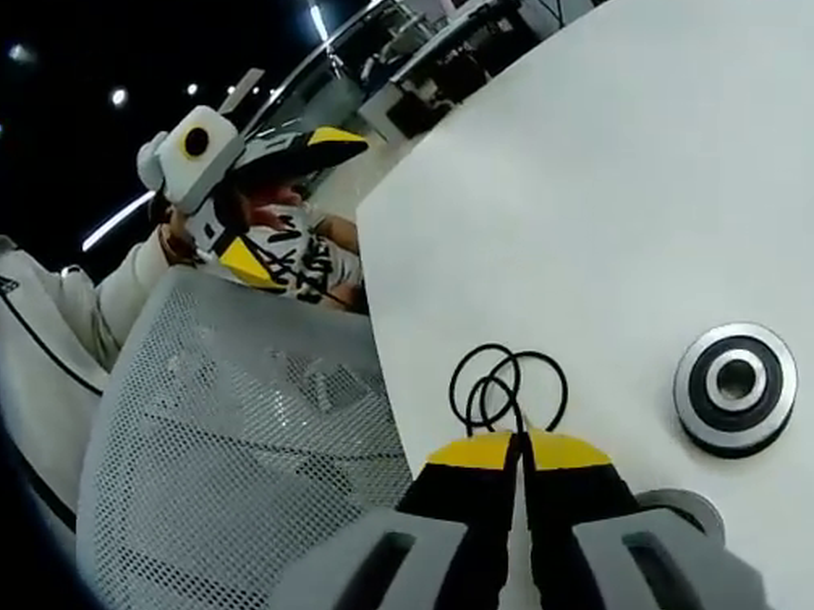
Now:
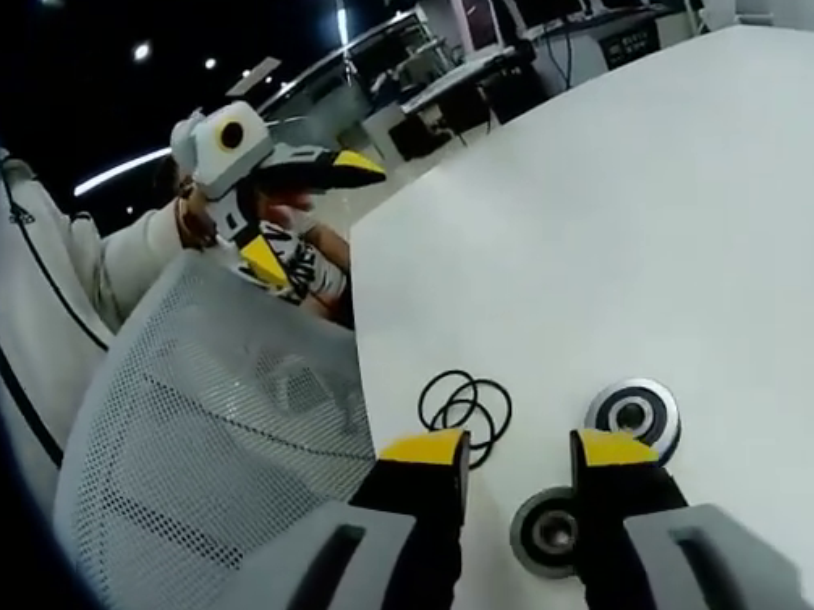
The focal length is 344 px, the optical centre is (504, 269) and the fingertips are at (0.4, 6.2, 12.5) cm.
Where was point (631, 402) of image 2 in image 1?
[735, 357]
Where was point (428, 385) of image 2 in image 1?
[459, 366]
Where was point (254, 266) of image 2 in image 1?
[236, 271]
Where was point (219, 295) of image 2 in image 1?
[213, 307]
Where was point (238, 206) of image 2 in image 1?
[215, 214]
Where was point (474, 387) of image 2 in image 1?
[515, 362]
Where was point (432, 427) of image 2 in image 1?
[469, 420]
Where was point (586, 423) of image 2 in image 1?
[676, 396]
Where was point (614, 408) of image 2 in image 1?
[712, 368]
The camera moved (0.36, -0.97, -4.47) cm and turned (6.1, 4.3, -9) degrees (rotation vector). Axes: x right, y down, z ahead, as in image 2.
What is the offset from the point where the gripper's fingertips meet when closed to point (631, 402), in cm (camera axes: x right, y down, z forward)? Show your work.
Match in image 1: (735, 357)
Lens distortion: too large to triangulate
Depth ≈ 13.3 cm
Right of the camera ≈ 5.5 cm
Down from the camera ≈ 5.7 cm
From the fingertips = (right, down, depth) - fingertips = (5.5, 5.7, 13.3) - (0.4, 6.2, 12.5) = (5.1, -0.5, 0.8) cm
Would the fingertips close on that exact spot? no
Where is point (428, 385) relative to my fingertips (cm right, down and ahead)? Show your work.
Match in image 1: (459, 366)
Lens distortion: too large to triangulate
Depth ≈ 21.7 cm
Right of the camera ≈ -5.1 cm
Down from the camera ≈ 7.8 cm
From the fingertips = (right, down, depth) - fingertips = (-5.1, 7.8, 21.7) - (0.4, 6.2, 12.5) = (-5.5, 1.6, 9.2) cm
Would the fingertips close on that exact spot? no
